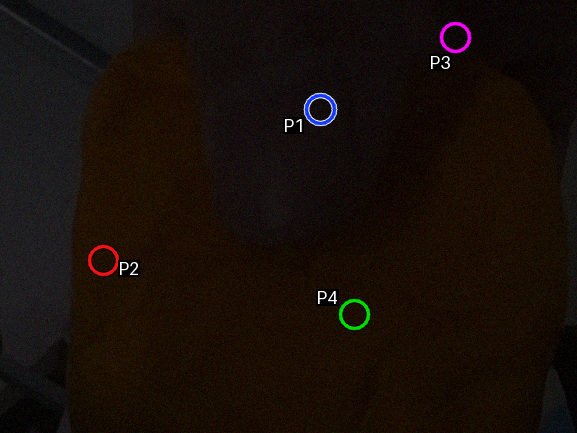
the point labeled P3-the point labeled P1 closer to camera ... the point labeled P1
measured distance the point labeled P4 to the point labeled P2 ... 2.8 cm
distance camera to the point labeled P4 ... 8.9 cm
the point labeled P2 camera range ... 8.6 cm
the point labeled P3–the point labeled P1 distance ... 7.0 cm
